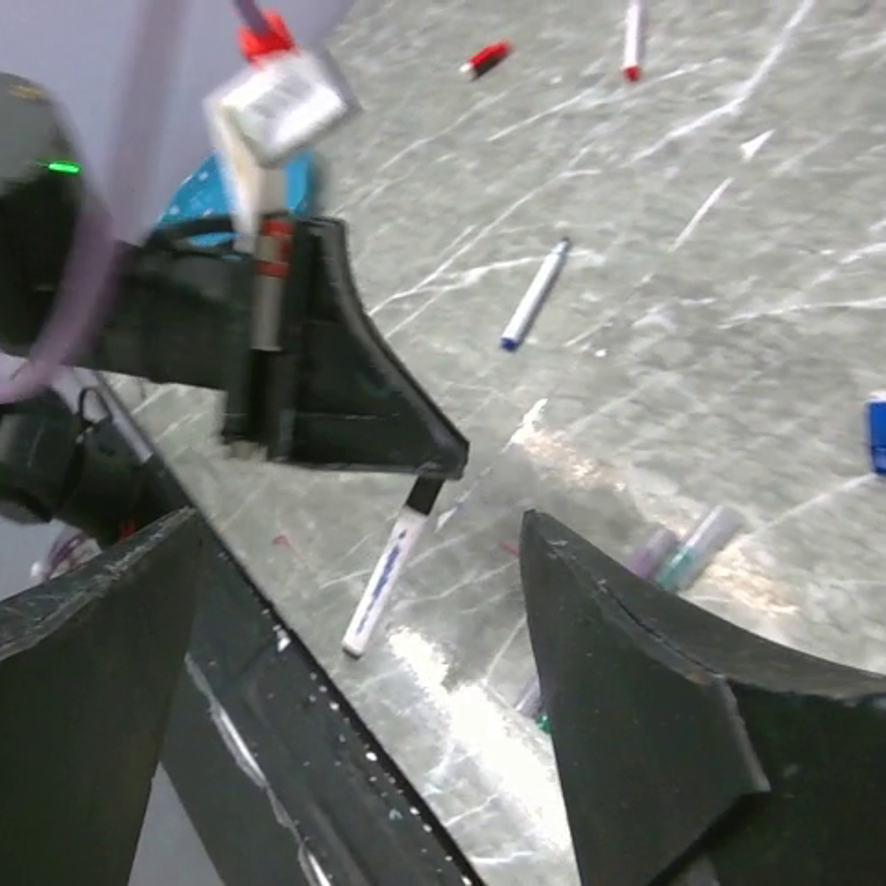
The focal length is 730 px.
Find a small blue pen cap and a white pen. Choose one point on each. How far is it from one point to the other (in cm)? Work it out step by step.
Small blue pen cap: at (883, 419), depth: about 33.0 cm
White pen: at (514, 333), depth: about 46.9 cm
Difference in the image plane: about 15.7 cm
Depth difference = 46.9 - 33.0 = 13.9 cm
Total distance = sqrt(difference in the image plane^2 + depth difference^2) = sqrt(15.7^2 + 13.9^2) = 21.0 cm
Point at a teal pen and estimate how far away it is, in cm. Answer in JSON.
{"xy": [720, 525], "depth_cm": 35.5}
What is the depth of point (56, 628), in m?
0.086
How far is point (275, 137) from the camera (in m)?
0.262
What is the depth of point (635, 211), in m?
0.466
